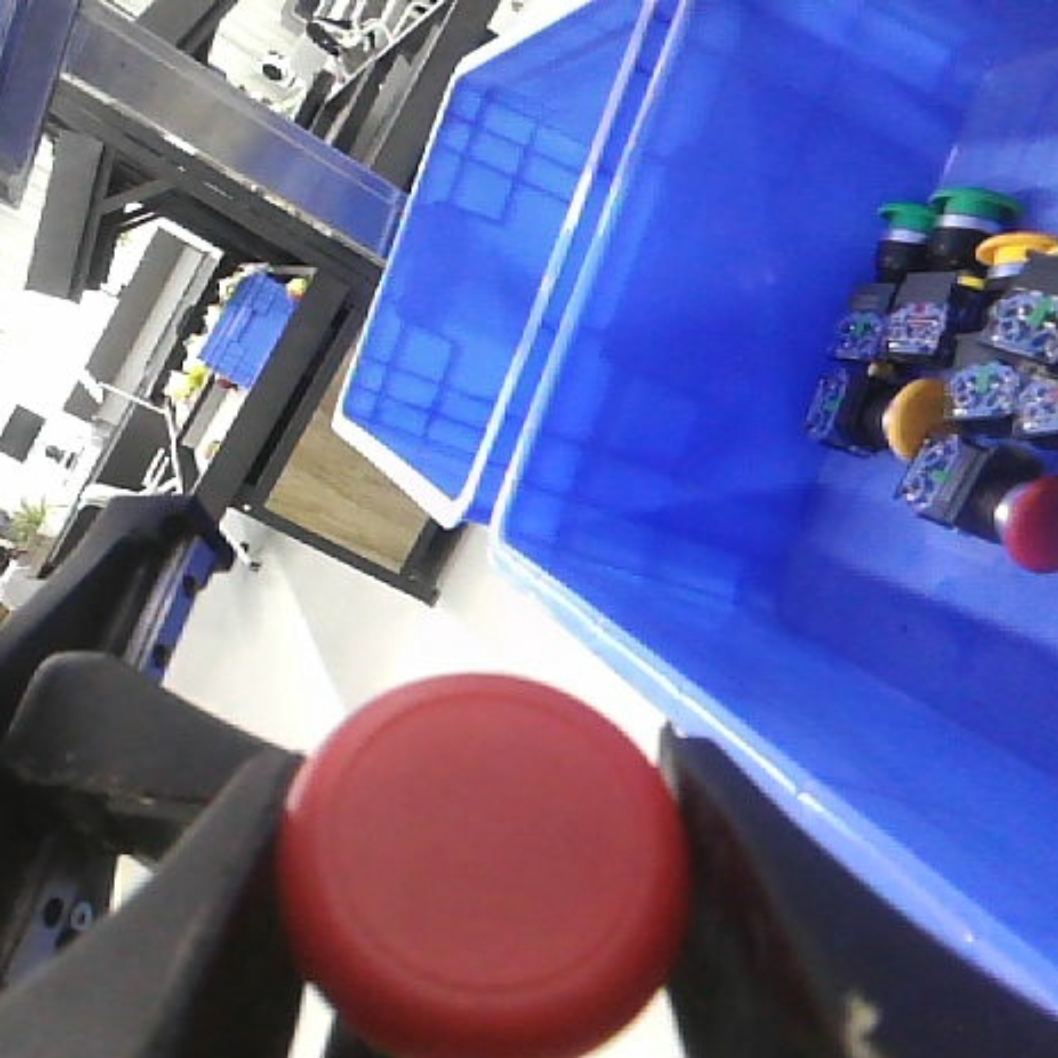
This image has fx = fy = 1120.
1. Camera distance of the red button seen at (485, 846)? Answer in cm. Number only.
9.2
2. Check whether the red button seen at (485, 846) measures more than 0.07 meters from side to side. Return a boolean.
False
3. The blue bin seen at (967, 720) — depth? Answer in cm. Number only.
43.4
